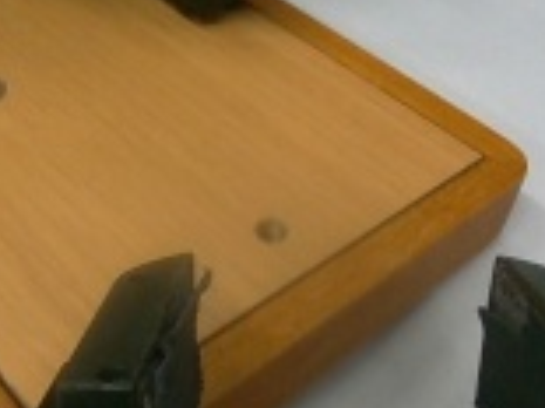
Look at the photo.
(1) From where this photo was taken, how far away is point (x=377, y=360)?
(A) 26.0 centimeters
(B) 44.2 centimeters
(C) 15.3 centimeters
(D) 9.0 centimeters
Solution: C
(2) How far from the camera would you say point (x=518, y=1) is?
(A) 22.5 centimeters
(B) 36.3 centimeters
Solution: A
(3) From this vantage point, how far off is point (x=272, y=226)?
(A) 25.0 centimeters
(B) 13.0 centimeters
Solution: B
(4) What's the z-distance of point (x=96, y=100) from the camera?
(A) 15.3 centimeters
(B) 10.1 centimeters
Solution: A
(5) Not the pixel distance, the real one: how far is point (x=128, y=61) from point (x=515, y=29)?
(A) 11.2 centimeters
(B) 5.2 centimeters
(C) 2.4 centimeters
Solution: A
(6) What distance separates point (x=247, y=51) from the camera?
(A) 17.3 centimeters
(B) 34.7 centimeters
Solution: A
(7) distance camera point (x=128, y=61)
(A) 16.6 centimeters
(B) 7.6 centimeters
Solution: A
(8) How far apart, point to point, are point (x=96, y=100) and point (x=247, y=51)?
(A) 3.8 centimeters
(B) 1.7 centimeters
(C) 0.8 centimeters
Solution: A
